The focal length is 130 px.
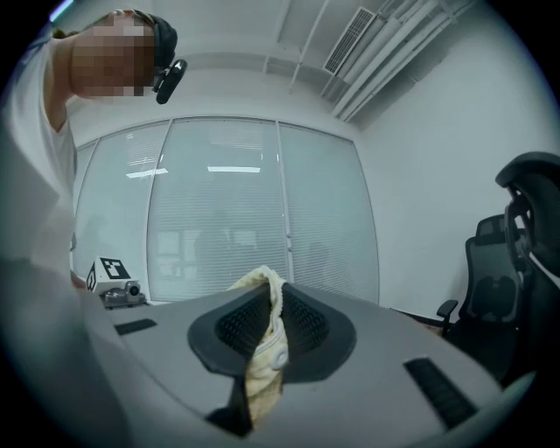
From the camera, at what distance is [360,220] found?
128.6cm

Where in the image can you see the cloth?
[262,351]

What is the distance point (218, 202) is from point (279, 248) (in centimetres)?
58.3

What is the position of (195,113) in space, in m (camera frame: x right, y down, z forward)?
(-0.865, -1.126, 1.007)

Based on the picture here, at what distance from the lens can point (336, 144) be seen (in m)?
1.41

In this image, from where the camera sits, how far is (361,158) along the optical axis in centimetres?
147.6

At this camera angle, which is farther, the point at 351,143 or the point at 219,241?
the point at 351,143

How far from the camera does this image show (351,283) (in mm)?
1122

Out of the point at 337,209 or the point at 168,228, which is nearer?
the point at 168,228

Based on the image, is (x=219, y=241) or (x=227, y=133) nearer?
(x=219, y=241)

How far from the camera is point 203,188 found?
931 millimetres

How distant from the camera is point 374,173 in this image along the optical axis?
143.9cm

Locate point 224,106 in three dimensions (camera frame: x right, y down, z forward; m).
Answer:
(-0.590, -1.250, 1.103)

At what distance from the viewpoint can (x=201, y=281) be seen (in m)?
0.81

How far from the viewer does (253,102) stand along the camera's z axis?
120.0 centimetres

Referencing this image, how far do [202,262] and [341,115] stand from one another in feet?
7.77

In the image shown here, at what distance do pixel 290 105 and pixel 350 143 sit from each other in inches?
36.33

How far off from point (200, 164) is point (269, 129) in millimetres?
763
